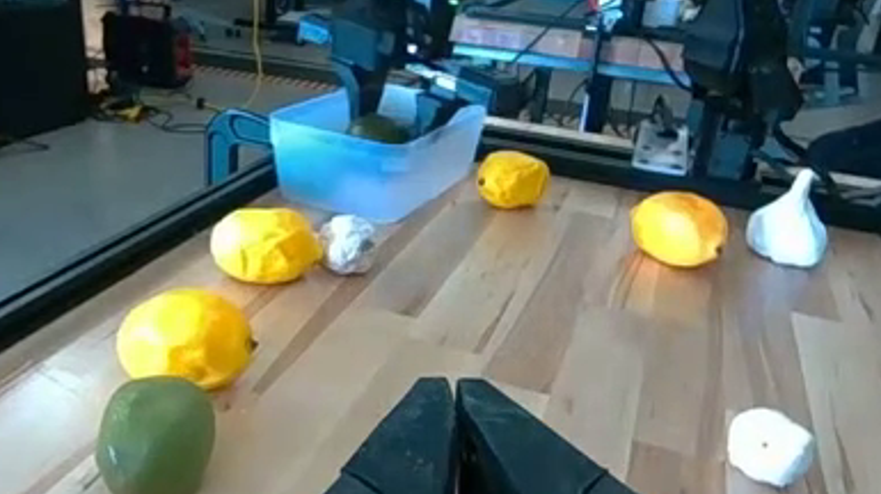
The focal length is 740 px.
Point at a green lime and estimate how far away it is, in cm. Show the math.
Pixel: (154, 437)
Edge pixels: (97, 443), (211, 443)
Span in the image = 211 - 97 = 114 px
Physical span ≈ 4.4 cm
Distance from the camera = focal length · physical span / span in the image = 740 · 4.4 / 114 = 28.6 cm
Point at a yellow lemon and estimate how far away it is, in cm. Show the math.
Pixel: (186, 339)
Edge pixels: (121, 328), (252, 345)
Span in the image = √((252 - 121)² + (345 - 328)²) = 132 px
Physical span ≈ 6.3 cm
Distance from the camera = focal length · physical span / span in the image = 740 · 6.3 / 132 = 35.3 cm
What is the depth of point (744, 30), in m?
0.600
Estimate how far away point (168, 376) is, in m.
0.319
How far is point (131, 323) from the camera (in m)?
0.354
